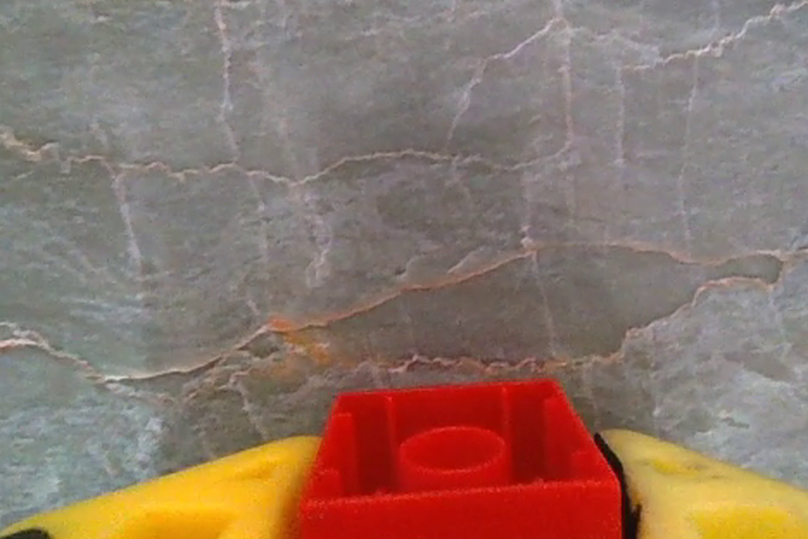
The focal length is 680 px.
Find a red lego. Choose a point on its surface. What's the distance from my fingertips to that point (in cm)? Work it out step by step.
Where the fingertips would meet: at (455, 469), depth ≈ 9.4 cm
Red lego: at (461, 505), depth ≈ 6.7 cm
Ahead = object depth - fingertip depth = 6.7 - 9.4 = -2.7 cm
Right of the fingertips ≈ 0.0 cm
Down from the fingertips ≈ -0.6 cm
Distance = √(ahead² + right² + down²) = √((-2.7)² + 0.0² + (-0.6)²) = 2.8 cm
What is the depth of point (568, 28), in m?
0.093
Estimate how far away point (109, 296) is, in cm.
9.3
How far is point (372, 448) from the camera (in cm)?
8.8
